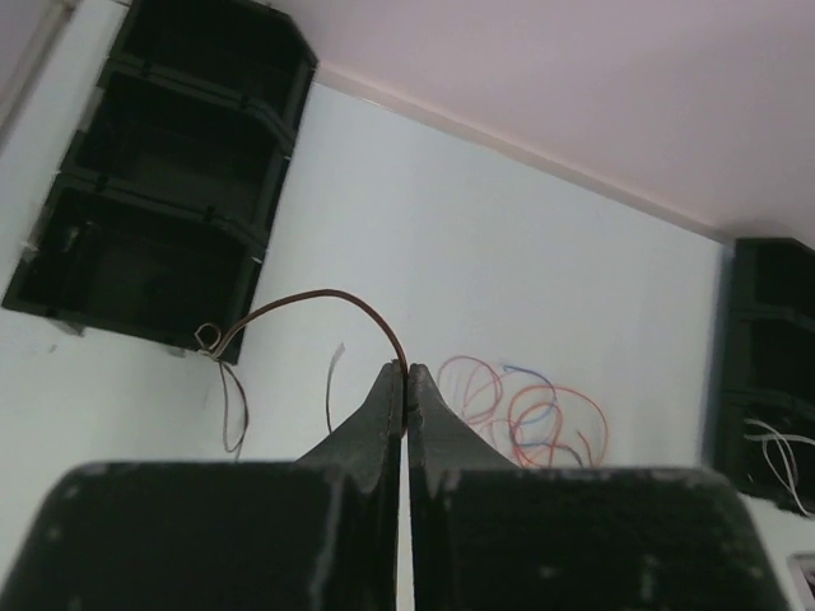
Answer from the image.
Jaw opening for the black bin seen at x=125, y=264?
11.6 centimetres.
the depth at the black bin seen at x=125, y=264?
49.1 centimetres.
